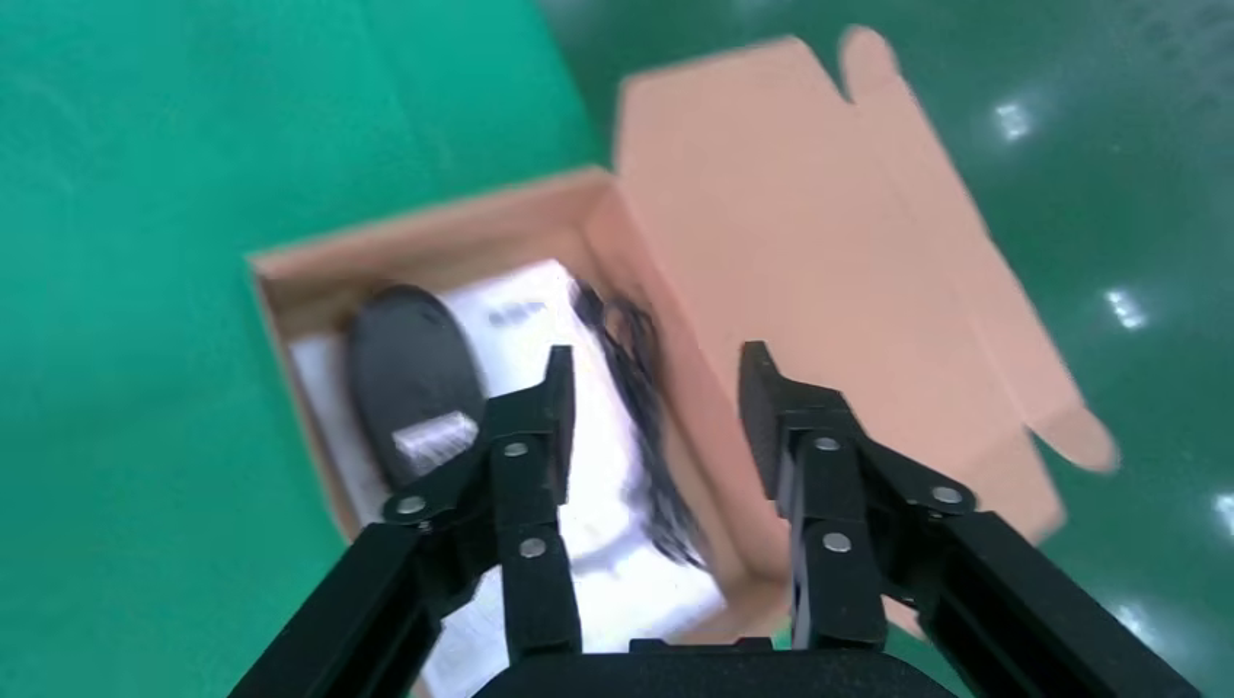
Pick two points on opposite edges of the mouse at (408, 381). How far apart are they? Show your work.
Real span ≈ 5.7 cm
Opposite edges: (354, 407), (471, 352)
Span in pixels = √((471 − 354)² + (407 − 352)²) = 129 px
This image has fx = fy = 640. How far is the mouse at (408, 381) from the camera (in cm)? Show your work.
Distance from the camera = focal length × real span ÷ span in pixels = 640 × 5.7 ÷ 129 = 28.3 cm
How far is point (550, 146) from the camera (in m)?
0.388
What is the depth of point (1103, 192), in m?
0.498
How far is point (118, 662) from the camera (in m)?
0.246
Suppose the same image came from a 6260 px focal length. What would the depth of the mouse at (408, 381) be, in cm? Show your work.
Distance from the camera = focal length × real span ÷ span in pixels = 6260 × 5.7 ÷ 129 = 276.6 cm
